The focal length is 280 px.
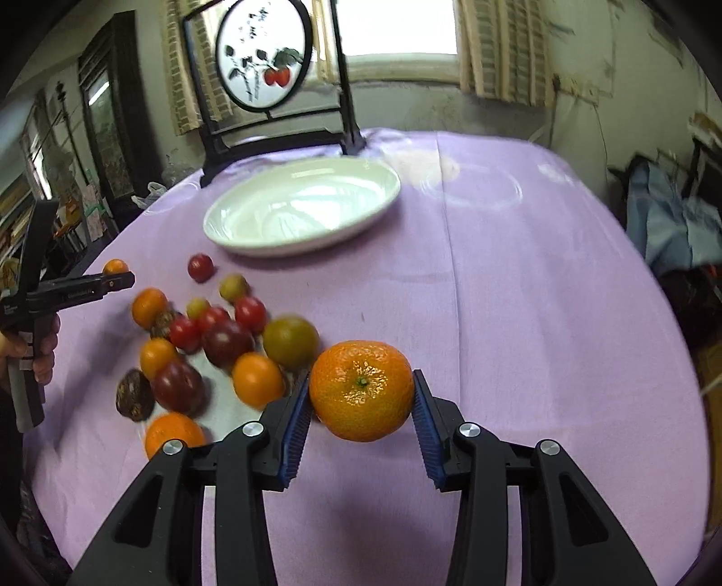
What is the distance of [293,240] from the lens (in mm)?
237

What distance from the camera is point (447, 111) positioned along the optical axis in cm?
84.3

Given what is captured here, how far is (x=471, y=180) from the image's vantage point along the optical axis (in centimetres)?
35.2

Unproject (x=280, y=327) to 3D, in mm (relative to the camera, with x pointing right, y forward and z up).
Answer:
(-54, 178, -13)

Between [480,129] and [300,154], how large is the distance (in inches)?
30.77

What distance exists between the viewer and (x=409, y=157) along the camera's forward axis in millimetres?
427

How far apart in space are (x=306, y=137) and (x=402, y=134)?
0.213 meters

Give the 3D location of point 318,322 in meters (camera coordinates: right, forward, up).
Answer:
(-0.035, 0.219, -0.013)

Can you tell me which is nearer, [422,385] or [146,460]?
[422,385]

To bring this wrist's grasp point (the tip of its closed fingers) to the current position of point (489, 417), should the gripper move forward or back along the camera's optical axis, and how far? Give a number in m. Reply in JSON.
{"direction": "forward", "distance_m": 0.020}

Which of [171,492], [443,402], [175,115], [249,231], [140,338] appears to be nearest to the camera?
[171,492]

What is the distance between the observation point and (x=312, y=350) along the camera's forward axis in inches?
7.07

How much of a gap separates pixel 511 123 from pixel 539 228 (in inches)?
35.16

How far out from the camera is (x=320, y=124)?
38.95 inches

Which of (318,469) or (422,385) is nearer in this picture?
(422,385)

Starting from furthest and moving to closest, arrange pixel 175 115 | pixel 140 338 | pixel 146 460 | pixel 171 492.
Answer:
1. pixel 175 115
2. pixel 140 338
3. pixel 146 460
4. pixel 171 492

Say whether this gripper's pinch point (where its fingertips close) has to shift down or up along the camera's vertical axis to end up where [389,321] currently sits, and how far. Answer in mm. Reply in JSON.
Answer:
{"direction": "up", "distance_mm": 25}

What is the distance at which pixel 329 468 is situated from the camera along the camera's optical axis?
0.466 ft

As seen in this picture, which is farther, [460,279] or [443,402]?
[460,279]

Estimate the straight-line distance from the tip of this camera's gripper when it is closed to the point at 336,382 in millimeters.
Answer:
34

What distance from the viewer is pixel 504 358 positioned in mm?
175

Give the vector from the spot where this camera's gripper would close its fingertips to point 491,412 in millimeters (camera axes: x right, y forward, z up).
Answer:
(79, 22, -29)

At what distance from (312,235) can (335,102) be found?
3.346ft

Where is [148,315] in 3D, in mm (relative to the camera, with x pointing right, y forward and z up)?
(-213, 218, -8)

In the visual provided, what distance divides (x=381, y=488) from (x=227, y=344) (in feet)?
0.446

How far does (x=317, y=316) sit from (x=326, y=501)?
14.1 centimetres

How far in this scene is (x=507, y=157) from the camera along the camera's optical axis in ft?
1.340
